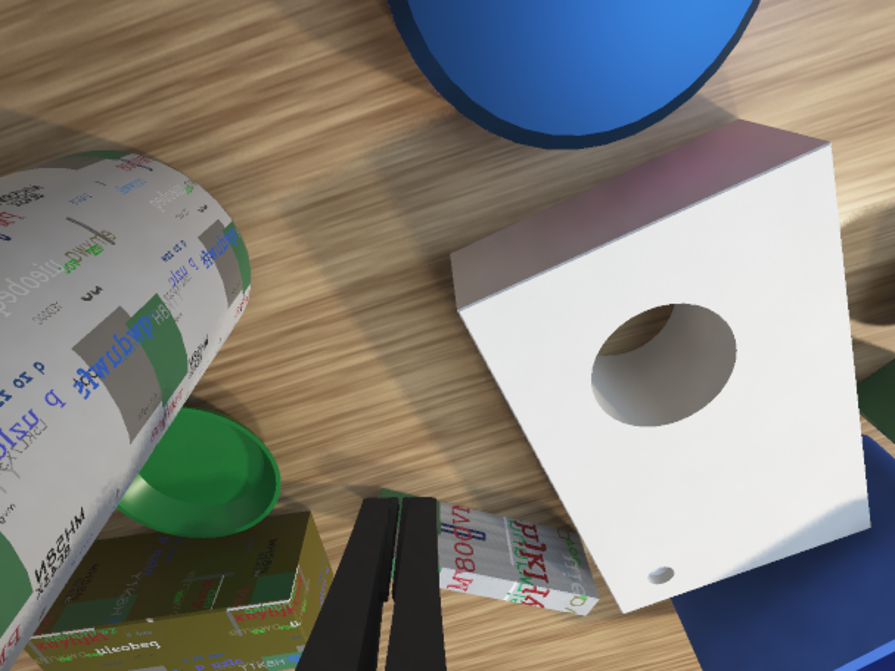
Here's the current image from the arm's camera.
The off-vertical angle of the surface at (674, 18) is 90 degrees.
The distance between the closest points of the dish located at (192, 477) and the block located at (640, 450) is 9.0 cm.
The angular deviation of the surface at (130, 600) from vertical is 0 degrees.
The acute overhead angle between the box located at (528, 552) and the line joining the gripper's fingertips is 23 degrees.
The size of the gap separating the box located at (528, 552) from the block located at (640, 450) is 0.7 cm.
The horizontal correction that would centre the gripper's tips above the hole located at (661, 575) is 11.9 cm.
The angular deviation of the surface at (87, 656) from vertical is 90 degrees.
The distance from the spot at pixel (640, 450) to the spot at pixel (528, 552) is 8.4 cm.
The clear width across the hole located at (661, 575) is 1.0 cm.
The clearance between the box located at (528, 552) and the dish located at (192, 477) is 3.8 cm.
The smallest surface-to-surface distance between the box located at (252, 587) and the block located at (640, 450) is 10.3 cm.
